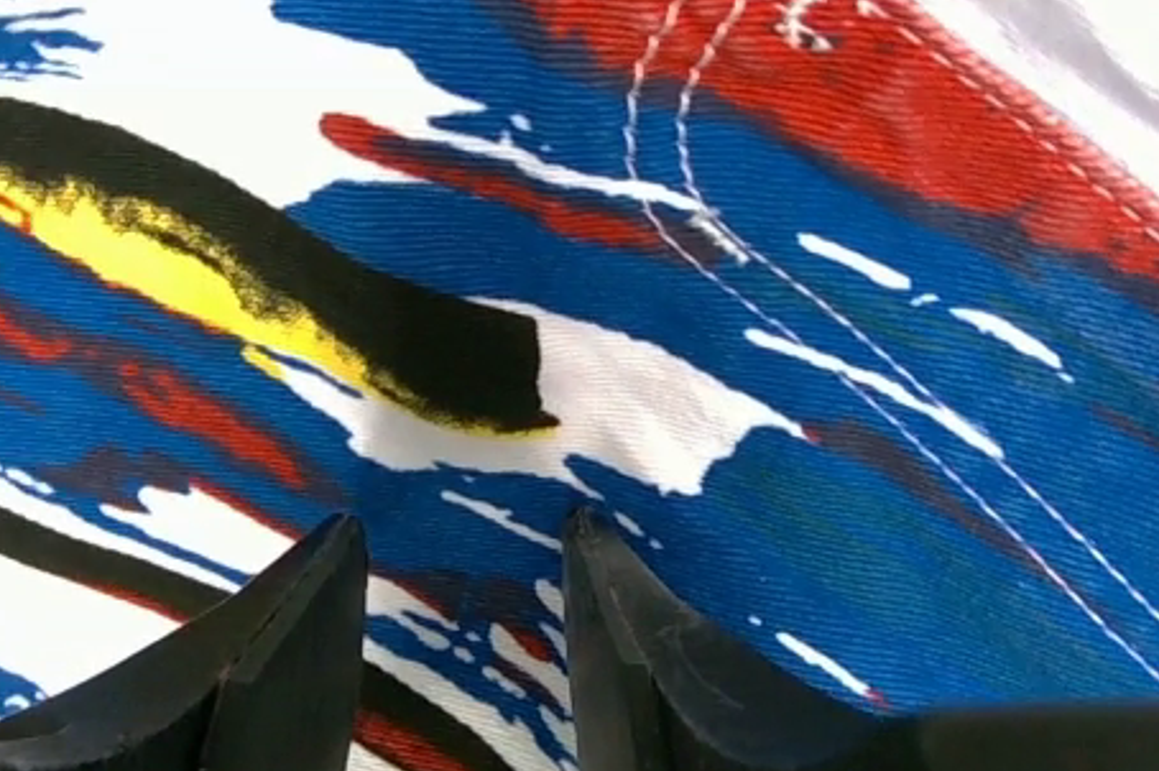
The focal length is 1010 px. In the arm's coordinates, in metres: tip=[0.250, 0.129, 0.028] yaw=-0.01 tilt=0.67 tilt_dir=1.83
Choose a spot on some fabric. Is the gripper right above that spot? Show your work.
Fabric: at (782, 172)
Where the gripper would land: (464, 533)
Gap right in the image ≈ 0.041 m
Gap up in the image ≈ 0.051 m
Image right, in the arm's axes = (cos(yaw), sin(yaw)) = (cos(-0.01), sin(-0.01)) = (1.000, -0.010)
Image up, in the arm's axes = (-sin(yaw), cos(yaw)) = (0.010, 1.000)
Move = gap right · image right + gap up · image up = 0.041 · (1.000, -0.010) + 0.051 · (0.010, 1.000) = (0.042, 0.051) m
Goal = tip + move = (0.250, 0.129) + (0.042, 0.051) = (0.292, 0.180) m
Distance to move = √(0.042² + 0.051²) = 0.066 m
Lined up (within 0.02 m)? 0.066 ≥ 0.02, so no
